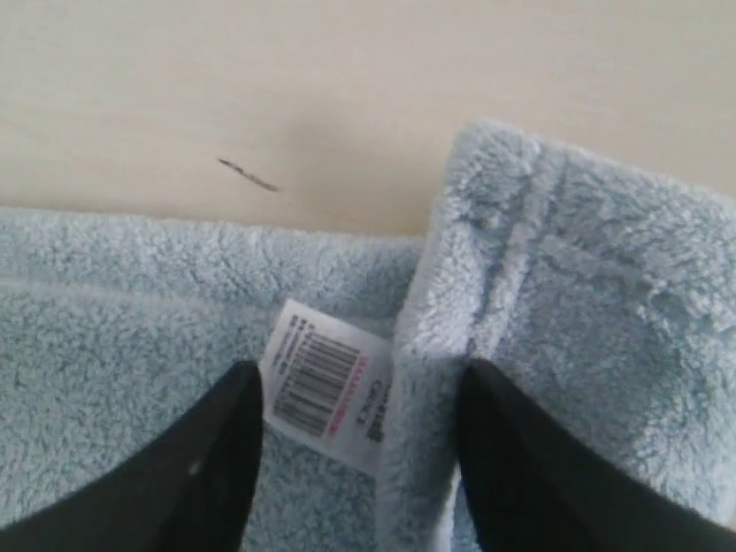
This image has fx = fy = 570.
* **depth of the surface at (137, 345):** 139mm
* **the small dark scratch @ (247, 176) camera distance:** 144mm
* **distance from the surface at (607, 63) to the towel @ (115, 345):** 136mm
* **depth to the towel @ (115, 345):** 140mm
* **depth difference (the surface at (472, 56) farther than the surface at (637, 512)):** 70mm
* **distance camera to the surface at (334, 106):** 141mm
* **distance from camera to the surface at (244, 188):** 144mm
